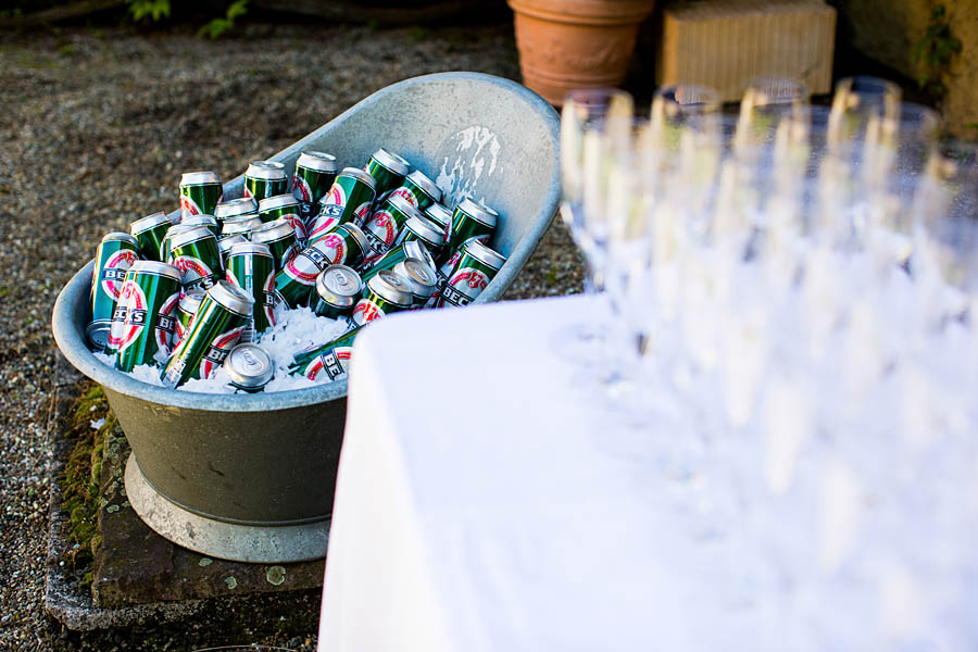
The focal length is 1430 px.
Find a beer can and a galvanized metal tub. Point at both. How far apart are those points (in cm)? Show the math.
Beer can: at (109, 284), depth ≈ 195.8 cm
Galvanized metal tub: at (300, 434), depth ≈ 183.6 cm
Difference across the image ≈ 33.9 cm
Depth difference = 195.8 - 183.6 = 12.2 cm
Straight-line distance = √(difference across the image² + depth difference²) = √(33.9² + 12.2²) = 36.0 cm
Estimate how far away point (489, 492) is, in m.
1.311
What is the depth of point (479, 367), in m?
1.438
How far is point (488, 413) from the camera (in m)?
1.388
